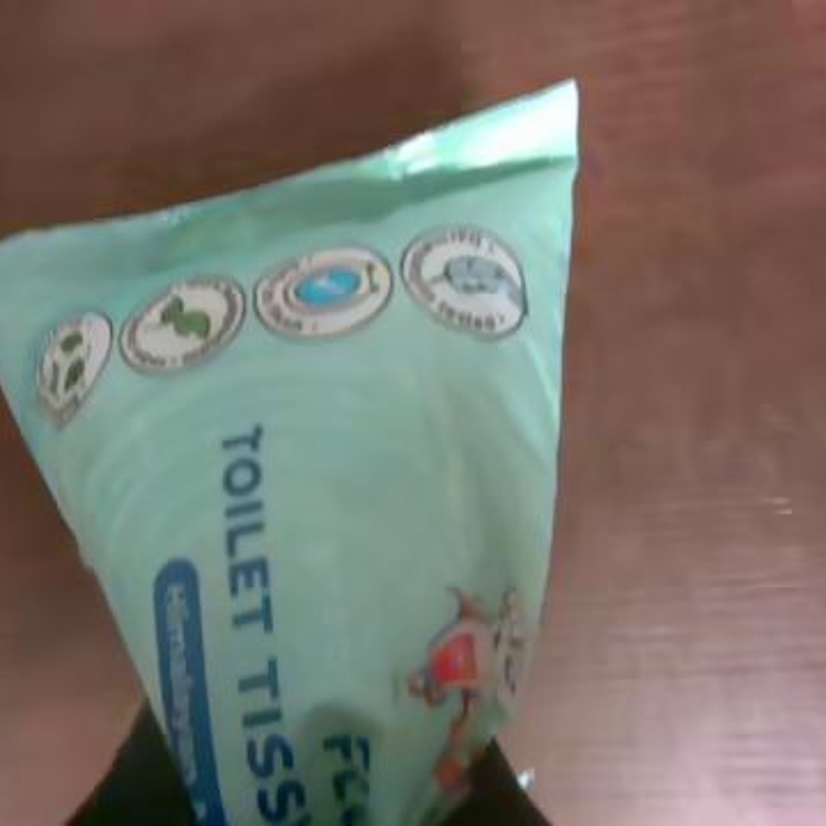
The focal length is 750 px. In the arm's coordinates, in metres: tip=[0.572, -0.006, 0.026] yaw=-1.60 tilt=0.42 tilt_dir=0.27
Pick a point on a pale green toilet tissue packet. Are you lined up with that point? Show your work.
Pale green toilet tissue packet: at (315, 437)
Spot straight below the gripper: (330, 615)
Gap right in the picture ~ 0.003 m
Gap up in the picture ~ 0.033 m
Picture right, in the arm's axes = (cos(yaw), sin(yaw)) = (cos(-1.60), sin(-1.60)) = (-0.029, -1.000)
Picture up, in the arm's axes = (-sin(yaw), cos(yaw)) = (1.000, -0.029)
Move = gap right * picture right + gap up * picture up = 0.003 * (-0.029, -1.000) + 0.033 * (1.000, -0.029) = (0.033, -0.004) m
New position = tip + move = (0.572, -0.006) + (0.033, -0.004) = (0.605, -0.010) m
Length of the move = sqrt(0.033**2 + (-0.004)**2) = 0.033 m
Lined up (within 0.02 m)? 0.033 >= 0.02, so no
